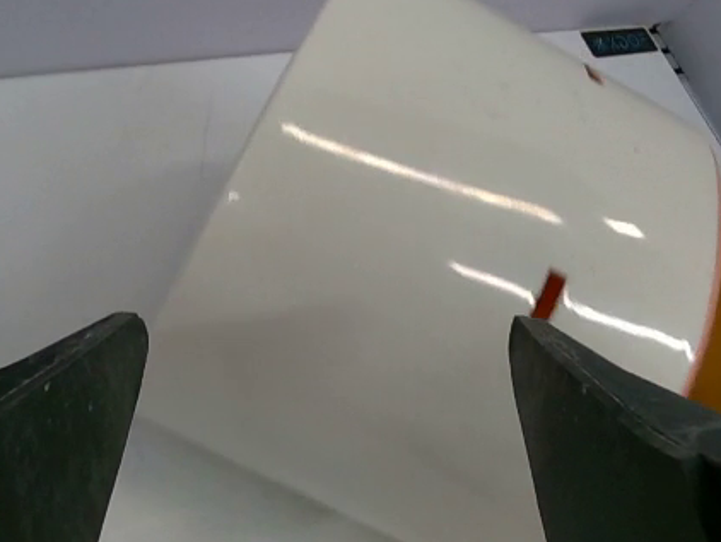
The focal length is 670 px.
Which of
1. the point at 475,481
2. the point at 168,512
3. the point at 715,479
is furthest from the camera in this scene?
the point at 168,512

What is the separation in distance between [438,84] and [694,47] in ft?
2.279

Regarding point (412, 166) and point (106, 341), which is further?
point (412, 166)

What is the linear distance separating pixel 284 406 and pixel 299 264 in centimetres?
5.3

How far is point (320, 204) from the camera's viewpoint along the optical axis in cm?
20.6

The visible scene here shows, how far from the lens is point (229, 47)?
19.56 inches

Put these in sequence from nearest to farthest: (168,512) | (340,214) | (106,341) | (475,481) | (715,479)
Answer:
(715,479), (106,341), (340,214), (475,481), (168,512)

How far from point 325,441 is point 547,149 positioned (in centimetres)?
12.7

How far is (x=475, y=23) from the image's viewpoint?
0.249 m

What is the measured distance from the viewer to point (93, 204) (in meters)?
0.421

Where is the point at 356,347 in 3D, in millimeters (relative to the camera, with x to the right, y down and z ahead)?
(-1, 25, 216)

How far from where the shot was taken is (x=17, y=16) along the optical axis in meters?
0.391

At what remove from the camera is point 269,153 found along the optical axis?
0.202 m

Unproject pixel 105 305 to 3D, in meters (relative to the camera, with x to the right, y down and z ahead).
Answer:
(-0.153, 0.020, 0.400)

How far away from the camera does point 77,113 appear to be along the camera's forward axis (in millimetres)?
440

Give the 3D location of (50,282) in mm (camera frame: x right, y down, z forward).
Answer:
(-184, 7, 392)

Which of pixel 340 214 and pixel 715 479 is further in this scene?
pixel 340 214

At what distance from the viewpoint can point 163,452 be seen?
1.251ft

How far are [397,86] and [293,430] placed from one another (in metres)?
0.123

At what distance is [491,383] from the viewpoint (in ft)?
0.719

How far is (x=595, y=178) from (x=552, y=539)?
14.5 centimetres

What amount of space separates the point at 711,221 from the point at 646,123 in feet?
0.149

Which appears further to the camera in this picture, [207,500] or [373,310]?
[207,500]
